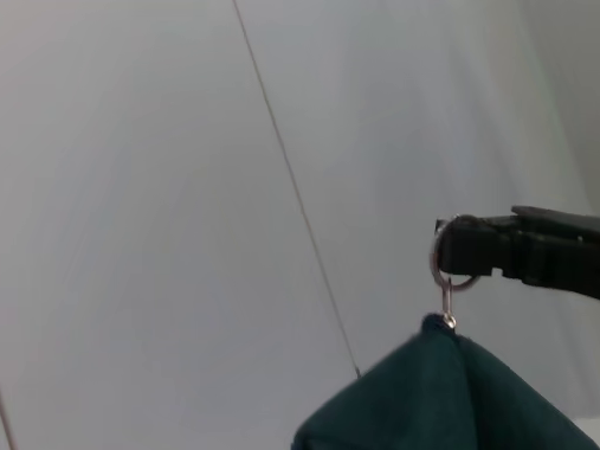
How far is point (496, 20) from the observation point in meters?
1.528

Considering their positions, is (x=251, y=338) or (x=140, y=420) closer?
(x=140, y=420)

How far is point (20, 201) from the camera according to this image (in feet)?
1.598

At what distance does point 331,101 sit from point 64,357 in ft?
1.644

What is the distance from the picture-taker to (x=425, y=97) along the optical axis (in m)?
1.100

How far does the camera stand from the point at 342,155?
0.854 meters

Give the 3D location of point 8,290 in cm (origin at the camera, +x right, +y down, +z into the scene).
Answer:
(-18.7, 4.2, 45.9)

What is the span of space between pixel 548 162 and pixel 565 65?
31.0cm

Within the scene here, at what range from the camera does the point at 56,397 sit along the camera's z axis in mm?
463

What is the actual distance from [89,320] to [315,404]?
25.8 centimetres

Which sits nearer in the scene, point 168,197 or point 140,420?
point 140,420

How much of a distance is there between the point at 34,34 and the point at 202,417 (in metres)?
0.319

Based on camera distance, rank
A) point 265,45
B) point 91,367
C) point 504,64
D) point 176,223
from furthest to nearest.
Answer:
point 504,64
point 265,45
point 176,223
point 91,367

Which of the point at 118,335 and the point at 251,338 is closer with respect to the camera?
the point at 118,335

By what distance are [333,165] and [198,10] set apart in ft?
0.755

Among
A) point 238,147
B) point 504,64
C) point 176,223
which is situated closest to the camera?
point 176,223

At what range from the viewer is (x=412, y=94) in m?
1.068

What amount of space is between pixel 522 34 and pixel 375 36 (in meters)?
0.769

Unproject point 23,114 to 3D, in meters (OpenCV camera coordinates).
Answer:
(-0.197, -0.079, 0.511)

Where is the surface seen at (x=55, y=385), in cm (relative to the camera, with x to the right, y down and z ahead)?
(-15.9, 10.4, 46.4)

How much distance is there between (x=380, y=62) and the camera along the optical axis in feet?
3.328

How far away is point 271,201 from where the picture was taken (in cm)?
71.6

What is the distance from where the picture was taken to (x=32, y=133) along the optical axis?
51.3cm
